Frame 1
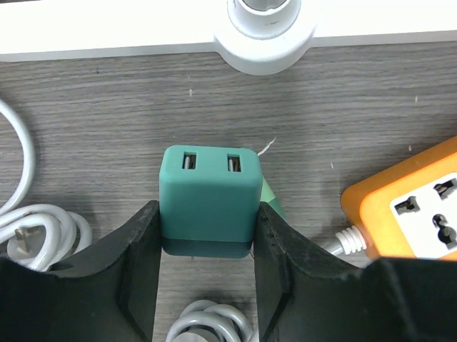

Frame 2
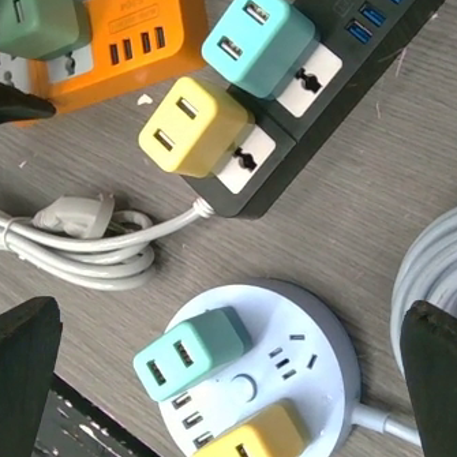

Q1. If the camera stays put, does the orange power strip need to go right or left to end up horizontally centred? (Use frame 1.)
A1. left

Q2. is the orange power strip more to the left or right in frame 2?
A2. left

